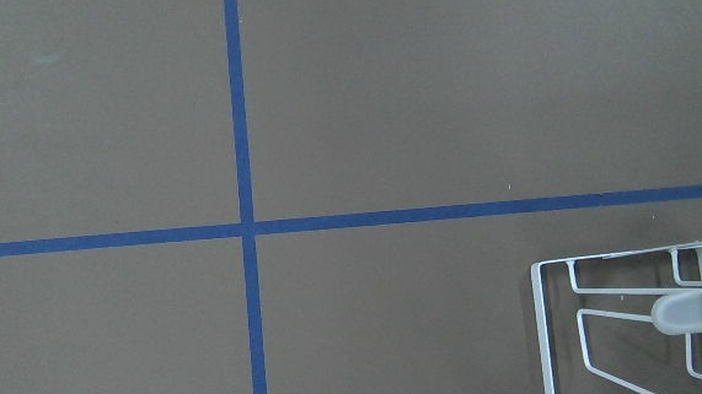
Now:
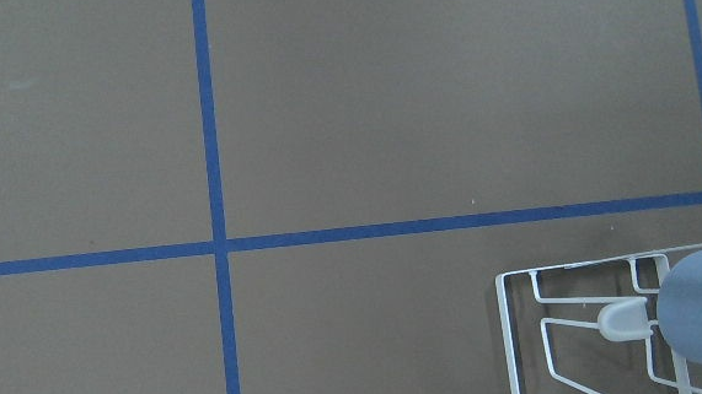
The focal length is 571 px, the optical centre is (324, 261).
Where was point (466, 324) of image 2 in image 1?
[499, 314]
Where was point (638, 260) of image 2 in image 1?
[680, 252]
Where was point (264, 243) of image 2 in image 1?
[293, 226]
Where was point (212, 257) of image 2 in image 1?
[239, 239]
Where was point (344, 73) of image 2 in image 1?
[378, 51]
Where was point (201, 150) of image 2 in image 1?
[229, 129]
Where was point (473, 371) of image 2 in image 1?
[506, 362]
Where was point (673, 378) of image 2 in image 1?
out of view
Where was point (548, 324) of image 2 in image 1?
[585, 315]
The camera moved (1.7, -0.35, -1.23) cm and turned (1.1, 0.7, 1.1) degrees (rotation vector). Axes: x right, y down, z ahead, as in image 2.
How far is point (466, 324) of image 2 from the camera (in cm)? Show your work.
In image 1: (499, 314)
Lens distortion: small
Without the rotation = (499, 314) rotated by (-1.1, -0.7, -1.1) degrees = (493, 322)
Disparity in x = 493 - 466 = 27 px
Pixels from centre = 493 - 324 = 169 px
Depth = (focal length × move right - pixels from centre × move ahead) / disparity = (571 × 1.7 - 169 × (-1.23)) / 27 = (970.7 - (-207.87)) / 27 = 1178.57 / 27 = 43.7 cm
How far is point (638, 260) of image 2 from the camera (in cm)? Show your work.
In image 1: (680, 252)
Lens distortion: small
Without the rotation = (680, 252) rotated by (-1.1, -0.7, -1.1) degrees = (670, 256)
Disparity in x = 670 - 638 = 32 px
Pixels from centre = 670 - 324 = 346 px
Depth = (focal length × move right - pixels from centre × move ahead) / disparity = (571 × 1.7 - 346 × (-1.23)) / 32 = (970.7 - (-425.58)) / 32 = 1396.28 / 32 = 43.6 cm
